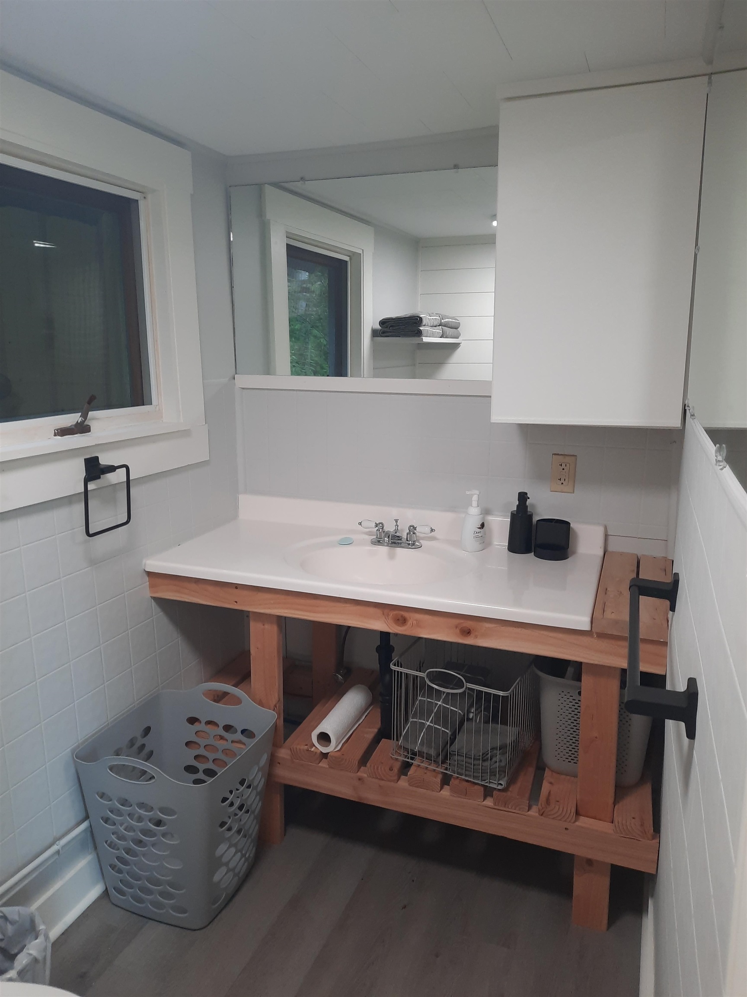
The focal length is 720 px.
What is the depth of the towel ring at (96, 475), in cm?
183.7
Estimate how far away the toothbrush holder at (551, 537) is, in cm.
211.9
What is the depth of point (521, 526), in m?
2.130
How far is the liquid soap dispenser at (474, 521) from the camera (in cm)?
219.3
